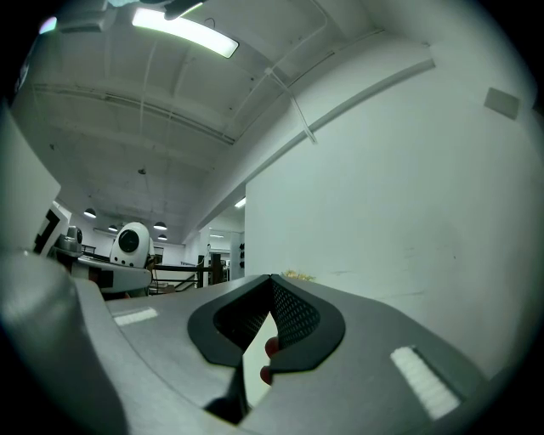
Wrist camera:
The distance between the lens and point (220, 106) is 1.6 m.
The distance between the lens and point (241, 109) is 1.7 m.
The distance between the lens and point (269, 260) is 1.0 m.
The distance between the lens and point (160, 204) is 4.2 m.
The distance between the lens and point (314, 278) is 0.7 m.
